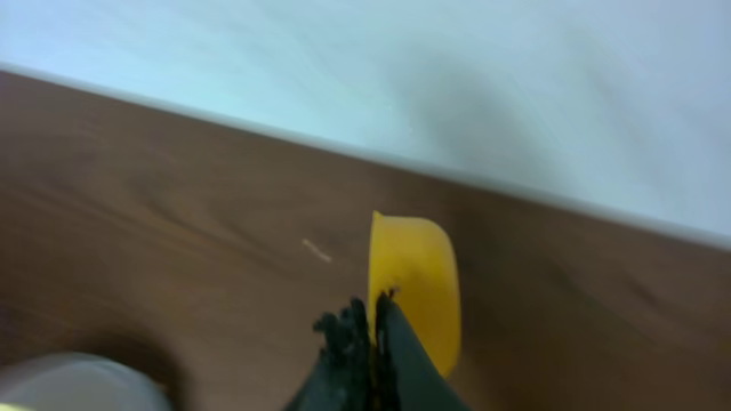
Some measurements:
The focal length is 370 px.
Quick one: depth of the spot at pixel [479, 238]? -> 37.5 centimeters
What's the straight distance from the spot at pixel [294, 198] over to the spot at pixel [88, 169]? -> 22.0 centimeters
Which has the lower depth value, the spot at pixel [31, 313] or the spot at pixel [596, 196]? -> the spot at pixel [31, 313]
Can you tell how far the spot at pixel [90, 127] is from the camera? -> 41.5 centimeters
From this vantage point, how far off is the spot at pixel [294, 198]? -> 38.6 centimeters
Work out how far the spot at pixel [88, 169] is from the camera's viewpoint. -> 38.8 centimeters
